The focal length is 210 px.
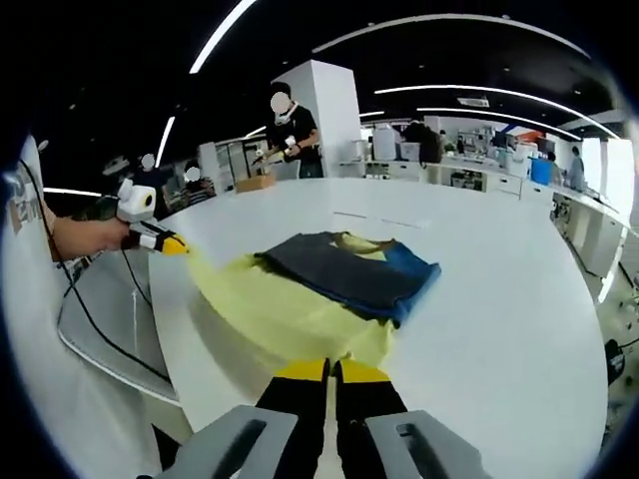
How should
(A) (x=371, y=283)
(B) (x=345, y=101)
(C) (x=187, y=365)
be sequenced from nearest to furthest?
(C) (x=187, y=365)
(A) (x=371, y=283)
(B) (x=345, y=101)

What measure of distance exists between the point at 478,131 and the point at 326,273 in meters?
6.356

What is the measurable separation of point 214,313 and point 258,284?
94 mm

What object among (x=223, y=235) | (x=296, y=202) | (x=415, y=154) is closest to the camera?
(x=223, y=235)

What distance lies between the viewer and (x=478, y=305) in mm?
235

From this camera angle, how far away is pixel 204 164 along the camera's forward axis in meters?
4.926

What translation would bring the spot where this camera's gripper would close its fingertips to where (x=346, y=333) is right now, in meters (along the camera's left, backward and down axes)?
(-0.013, -0.111, 0.037)

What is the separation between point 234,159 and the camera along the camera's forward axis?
17.907 ft

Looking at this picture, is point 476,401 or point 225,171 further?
point 225,171

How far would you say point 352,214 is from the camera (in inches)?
24.81

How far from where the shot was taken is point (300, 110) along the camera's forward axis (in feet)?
5.213

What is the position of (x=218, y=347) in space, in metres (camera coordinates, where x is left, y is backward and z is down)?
(0.144, -0.235, 0.122)

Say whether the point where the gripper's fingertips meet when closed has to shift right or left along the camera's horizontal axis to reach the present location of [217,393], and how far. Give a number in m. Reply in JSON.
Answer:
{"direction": "left", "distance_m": 0.130}

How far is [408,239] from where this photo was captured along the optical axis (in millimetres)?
439

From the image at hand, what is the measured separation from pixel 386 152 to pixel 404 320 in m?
2.582

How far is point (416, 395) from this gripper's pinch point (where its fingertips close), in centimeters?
10.8

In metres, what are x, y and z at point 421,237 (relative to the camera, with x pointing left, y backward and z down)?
(-0.213, -0.440, -0.043)

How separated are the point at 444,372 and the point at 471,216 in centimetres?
52.9

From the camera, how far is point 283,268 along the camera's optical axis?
39.2cm

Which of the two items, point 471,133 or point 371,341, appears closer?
point 371,341

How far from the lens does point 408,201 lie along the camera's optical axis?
27.29 inches

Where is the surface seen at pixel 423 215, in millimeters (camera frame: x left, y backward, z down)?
(-279, -556, -118)

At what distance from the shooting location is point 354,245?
1.407ft

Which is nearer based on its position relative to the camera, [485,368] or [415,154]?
[485,368]

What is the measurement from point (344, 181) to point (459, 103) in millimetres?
5851

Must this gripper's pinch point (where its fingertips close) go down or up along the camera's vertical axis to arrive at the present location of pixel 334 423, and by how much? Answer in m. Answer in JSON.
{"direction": "down", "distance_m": 0.090}

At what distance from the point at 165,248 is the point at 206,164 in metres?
6.230
